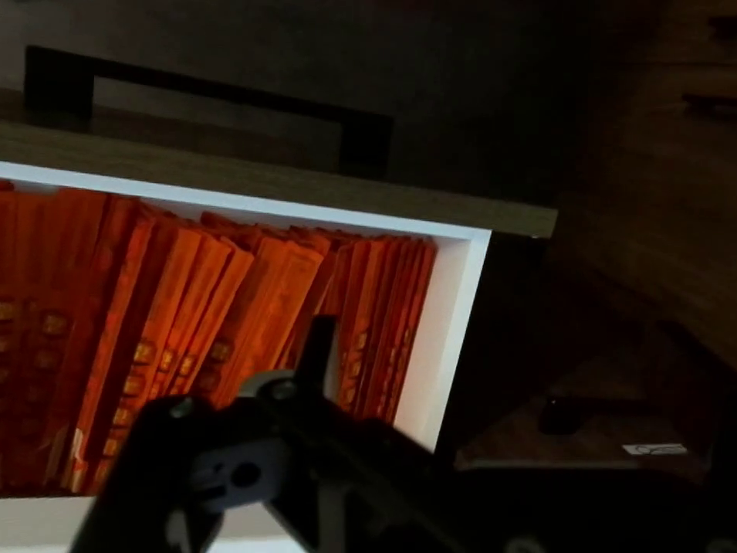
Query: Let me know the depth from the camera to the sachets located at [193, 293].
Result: The distance between the lens and the sachets located at [193, 293] is 38.3 cm.
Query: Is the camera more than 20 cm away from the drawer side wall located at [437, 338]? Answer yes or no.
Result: yes
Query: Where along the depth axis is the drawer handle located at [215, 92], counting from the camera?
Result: In this image, the depth of the drawer handle located at [215, 92] is roughly 34.4 cm.
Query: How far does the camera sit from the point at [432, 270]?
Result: Along the camera's viewing axis, the point at [432, 270] is 42.7 cm out.
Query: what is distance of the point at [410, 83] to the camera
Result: The camera is separated from the point at [410, 83] by 116.8 cm.
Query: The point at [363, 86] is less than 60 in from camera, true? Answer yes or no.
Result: yes
